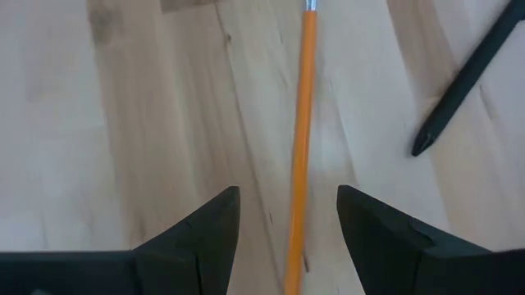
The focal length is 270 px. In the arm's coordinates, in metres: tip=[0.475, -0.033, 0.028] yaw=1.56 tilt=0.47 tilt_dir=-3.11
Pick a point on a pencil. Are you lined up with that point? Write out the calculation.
Pencil: pixel (301, 147)
Spot straight below the gripper: (284, 190)
Gap right in the image: about 0.010 m
Gap up in the image: about 0.023 m
Image right, in the arm's axes = (cos(yaw), sin(yaw)) = (cos(1.56), sin(1.56)) = (0.011, 1.000)
Image up, in the arm's axes = (-sin(yaw), cos(yaw)) = (-1.000, 0.011)
Move = gap right * image right + gap up * image up = 0.010 * (0.011, 1.000) + 0.023 * (-1.000, 0.011) = (-0.023, 0.010) m
Goal = tip + move = (0.475, -0.033) + (-0.023, 0.010) = (0.452, -0.023) m
Length of the move = sqrt((-0.023)^2 + 0.010^2) = 0.025 m
Lined up (within 0.02 m)? 0.025 >= 0.02, so no
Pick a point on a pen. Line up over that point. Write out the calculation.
Pen: pixel (470, 70)
Spot straight below the gripper: (284, 190)
Gap right in the image: about 0.103 m
Gap up in the image: about 0.066 m
Image right, in the arm's axes = (cos(yaw), sin(yaw)) = (cos(1.56), sin(1.56)) = (0.011, 1.000)
Image up, in the arm's axes = (-sin(yaw), cos(yaw)) = (-1.000, 0.011)
Move = gap right * image right + gap up * image up = 0.103 * (0.011, 1.000) + 0.066 * (-1.000, 0.011) = (-0.065, 0.104) m
Goal = tip + move = (0.475, -0.033) + (-0.065, 0.104) = (0.410, 0.071) m
Length of the move = sqrt((-0.065)^2 + 0.104^2) = 0.123 m
Lined up already (within 0.02 m)? 0.123 >= 0.02, so no
